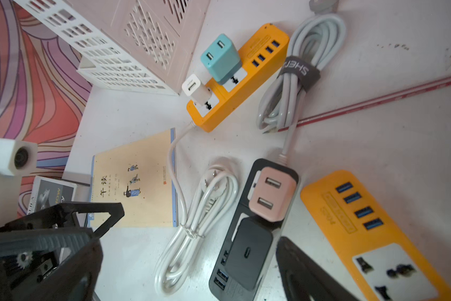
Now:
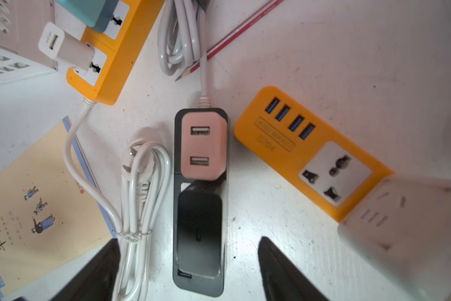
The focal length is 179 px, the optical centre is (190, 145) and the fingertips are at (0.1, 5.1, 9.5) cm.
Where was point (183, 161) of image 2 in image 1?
[252, 198]
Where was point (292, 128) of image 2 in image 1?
[358, 214]
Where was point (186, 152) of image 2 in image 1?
[257, 193]
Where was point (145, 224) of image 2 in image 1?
[202, 229]
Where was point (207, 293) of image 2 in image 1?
out of view
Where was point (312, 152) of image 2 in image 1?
[373, 244]
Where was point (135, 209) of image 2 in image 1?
[200, 214]
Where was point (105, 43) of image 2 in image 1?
[221, 92]
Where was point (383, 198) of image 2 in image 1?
out of view
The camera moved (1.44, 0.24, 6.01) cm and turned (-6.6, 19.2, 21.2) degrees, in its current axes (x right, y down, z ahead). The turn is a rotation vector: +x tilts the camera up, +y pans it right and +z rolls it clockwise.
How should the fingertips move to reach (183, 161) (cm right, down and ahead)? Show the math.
Match in image 1: (252, 198)
Lens distortion: small, but non-square pixels can throw off triangulation
Depth ≈ 12.3 cm
Right of the camera = (x - centre x) × depth / focal length = (183 - 190) × 12.3 / 179 = -0.5 cm
Down from the camera = (y - centre y) × depth / focal length = (161 - 145) × 12.3 / 179 = 1.1 cm
Offset = (right, down, depth) - fingertips = (-0.5, 1.1, 12.3) - (0.1, 5.1, 9.5) = (-0.6, -4.0, 2.8) cm
If I closed now, would that point be between the fingertips? no
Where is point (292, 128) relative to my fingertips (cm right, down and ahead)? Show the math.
Match in image 1: (358, 214)
Lens distortion: small
With the camera's turn undone = (358, 214) rotated by (6.6, -19.2, -21.2) degrees = (275, 139)
Parallax in x = 275 - 292 = -17 px
Pixels from centre = 275 - 190 = 85 px
Depth = (focal length × move right - pixels from centre × move ahead) / parallax = (179 × 1.44 - 85 × 6.01) / (-17) = (257.76 - 510.85) / (-17) = -253.09 / (-17) = 14.9 cm
Right of the camera = (x - centre x) × depth / focal length = (292 - 190) × 14.9 / 179 = 8.5 cm
Down from the camera = (y - centre y) × depth / focal length = (128 - 145) × 14.9 / 179 = -1.4 cm
Offset = (right, down, depth) - fingertips = (8.5, -1.4, 14.9) - (0.1, 5.1, 9.5) = (8.4, -6.5, 5.4) cm
If I closed now, would that point be between the fingertips? no
